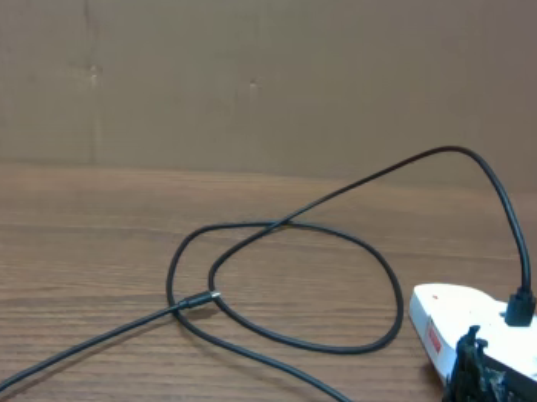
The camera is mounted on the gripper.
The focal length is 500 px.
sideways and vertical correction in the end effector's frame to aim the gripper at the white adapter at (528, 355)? right by 18.4cm; down by 13.4cm
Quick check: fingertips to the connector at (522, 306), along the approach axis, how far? 16.5cm
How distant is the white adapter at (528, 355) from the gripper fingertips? 27.3cm
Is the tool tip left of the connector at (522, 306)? yes
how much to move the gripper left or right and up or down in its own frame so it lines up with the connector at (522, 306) right by 18.3cm; down by 11.1cm
